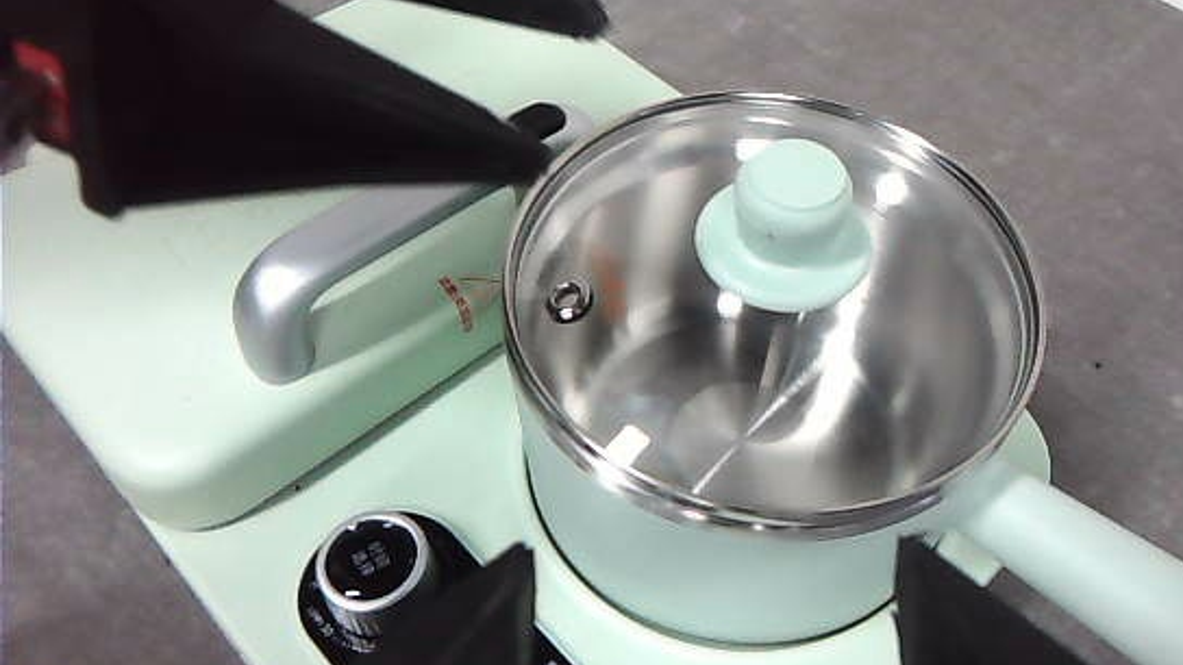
<question>Does the lid located at [857, 361] have a width larger than 20 cm? True or false?</question>
<answer>False.</answer>
